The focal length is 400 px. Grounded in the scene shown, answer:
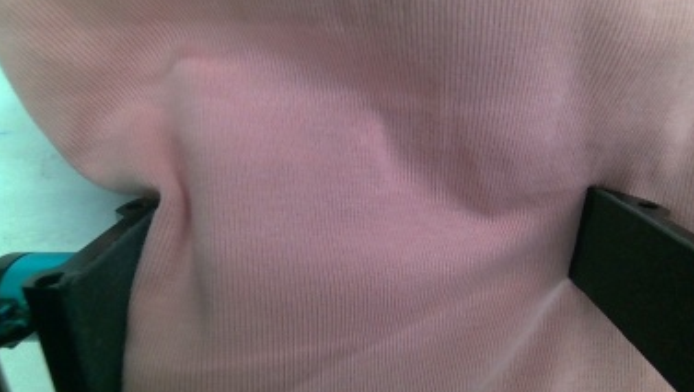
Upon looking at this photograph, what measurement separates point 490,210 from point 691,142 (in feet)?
0.15

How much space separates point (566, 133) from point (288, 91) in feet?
0.20

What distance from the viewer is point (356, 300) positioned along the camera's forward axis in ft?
0.27

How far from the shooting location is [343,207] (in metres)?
0.08

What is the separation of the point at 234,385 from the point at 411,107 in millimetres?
67

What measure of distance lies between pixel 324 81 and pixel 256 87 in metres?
0.01

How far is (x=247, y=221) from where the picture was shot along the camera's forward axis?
0.255ft

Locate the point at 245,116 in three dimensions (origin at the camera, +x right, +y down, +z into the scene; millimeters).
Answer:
(-20, -15, 78)

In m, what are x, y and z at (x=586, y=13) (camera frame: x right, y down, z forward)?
(0.047, -0.036, 0.079)

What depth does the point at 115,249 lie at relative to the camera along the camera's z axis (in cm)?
6.7

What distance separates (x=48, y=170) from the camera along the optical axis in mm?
88

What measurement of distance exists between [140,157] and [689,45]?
11.2cm

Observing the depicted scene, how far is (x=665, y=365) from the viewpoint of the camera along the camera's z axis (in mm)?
71

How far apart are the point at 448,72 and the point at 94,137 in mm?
70

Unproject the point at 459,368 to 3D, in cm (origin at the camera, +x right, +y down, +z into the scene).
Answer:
(2.5, 3.9, 8.9)

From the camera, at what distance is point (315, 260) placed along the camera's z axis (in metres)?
0.08

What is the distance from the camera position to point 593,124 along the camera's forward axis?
0.282 ft

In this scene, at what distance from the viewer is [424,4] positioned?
0.07 metres
